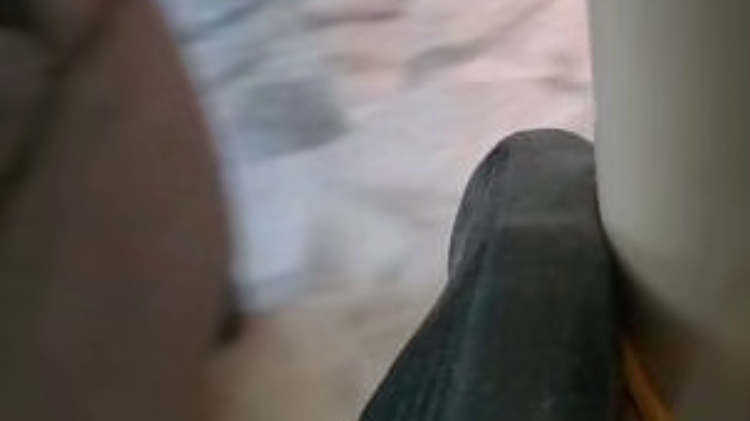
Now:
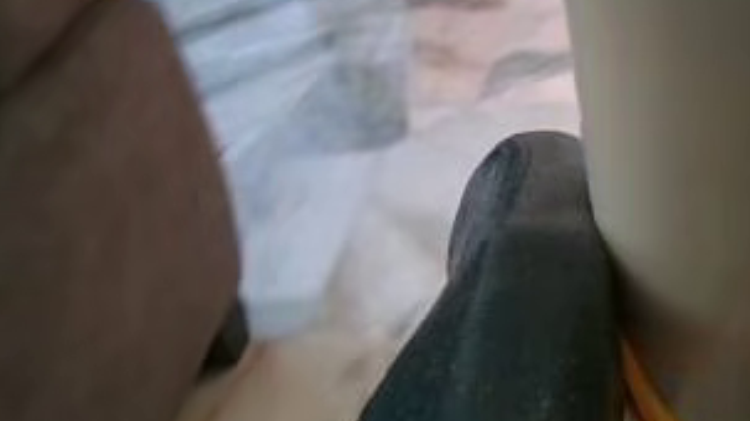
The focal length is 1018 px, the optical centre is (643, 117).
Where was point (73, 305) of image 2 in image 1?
[146, 245]
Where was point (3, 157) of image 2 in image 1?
[74, 120]
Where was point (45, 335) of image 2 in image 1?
[129, 270]
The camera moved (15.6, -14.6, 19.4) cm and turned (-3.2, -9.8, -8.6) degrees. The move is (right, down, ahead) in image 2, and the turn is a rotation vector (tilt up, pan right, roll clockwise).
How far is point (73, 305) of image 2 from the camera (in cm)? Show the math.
Match in image 1: (146, 245)
Lens distortion: small
Corrected for the turn = (146, 245) rotated by (3.2, 9.8, 8.6) degrees = (339, 123)
Disparity in x = 339 − 73 = 266 px
Pixels from centre = 339 − 643 = -304 px
Depth = (focal length × move right − pixels from centre × move ahead) / disparity = (1018 × 15.6 − (-304) × 19.4) / 266 = (15880.8 − (-5897.6)) / 266 = 21778.4 / 266 = 81.9 cm
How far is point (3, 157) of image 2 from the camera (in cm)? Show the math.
Match in image 1: (74, 120)
Lens distortion: small
Corrected for the turn = (74, 120) rotated by (3.2, 9.8, 8.6) degrees = (292, -2)
Disparity in x = 292 − 3 = 289 px
Pixels from centre = 292 − 643 = -351 px
Depth = (focal length × move right − pixels from centre × move ahead) / disparity = (1018 × 15.6 − (-351) × 19.4) / 289 = (15880.8 − (-6809.4)) / 289 = 22690.2 / 289 = 78.5 cm
